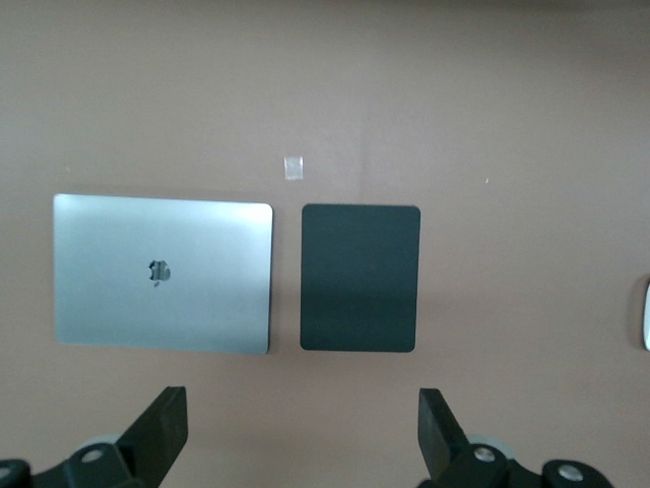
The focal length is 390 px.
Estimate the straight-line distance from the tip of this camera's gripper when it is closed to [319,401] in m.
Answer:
0.436

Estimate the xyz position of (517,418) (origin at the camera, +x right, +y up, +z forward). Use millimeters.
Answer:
(275, -247, 568)

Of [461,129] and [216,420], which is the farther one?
[216,420]

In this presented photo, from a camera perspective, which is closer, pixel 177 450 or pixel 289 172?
pixel 177 450

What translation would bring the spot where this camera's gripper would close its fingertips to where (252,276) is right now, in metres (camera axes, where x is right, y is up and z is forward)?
(-0.095, 0.024, 0.382)

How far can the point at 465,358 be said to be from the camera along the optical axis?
1.839 ft

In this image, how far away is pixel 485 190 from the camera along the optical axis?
53.7 centimetres

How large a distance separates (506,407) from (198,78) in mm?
633

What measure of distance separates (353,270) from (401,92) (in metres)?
0.250

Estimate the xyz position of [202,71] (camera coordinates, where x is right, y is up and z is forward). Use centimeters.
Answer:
(-17.0, 23.9, 52.9)

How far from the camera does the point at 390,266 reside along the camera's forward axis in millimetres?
548

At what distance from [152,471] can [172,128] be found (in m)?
0.501

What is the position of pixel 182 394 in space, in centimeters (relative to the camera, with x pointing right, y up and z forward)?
(-5.5, -5.5, 14.8)

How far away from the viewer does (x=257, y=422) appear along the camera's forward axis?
57.5 cm

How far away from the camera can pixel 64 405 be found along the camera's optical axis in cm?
57.7

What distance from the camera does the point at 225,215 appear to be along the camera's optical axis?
1.771 ft

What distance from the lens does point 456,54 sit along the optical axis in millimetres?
521

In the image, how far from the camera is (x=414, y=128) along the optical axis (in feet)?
1.743

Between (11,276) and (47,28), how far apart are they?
13.59 inches

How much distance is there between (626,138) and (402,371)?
1.446ft

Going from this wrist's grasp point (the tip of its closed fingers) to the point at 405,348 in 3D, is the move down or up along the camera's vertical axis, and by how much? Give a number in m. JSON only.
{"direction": "down", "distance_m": 0.080}

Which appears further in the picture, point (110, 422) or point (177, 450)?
point (110, 422)

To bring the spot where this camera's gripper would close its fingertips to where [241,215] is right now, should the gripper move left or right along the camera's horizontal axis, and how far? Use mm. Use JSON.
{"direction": "left", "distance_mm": 109}

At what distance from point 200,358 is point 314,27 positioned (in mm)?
484

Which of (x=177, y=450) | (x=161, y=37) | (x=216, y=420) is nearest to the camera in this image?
(x=177, y=450)

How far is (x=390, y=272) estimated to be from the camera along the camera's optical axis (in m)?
0.549

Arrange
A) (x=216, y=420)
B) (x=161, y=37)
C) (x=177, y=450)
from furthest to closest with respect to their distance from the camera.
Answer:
(x=216, y=420), (x=161, y=37), (x=177, y=450)
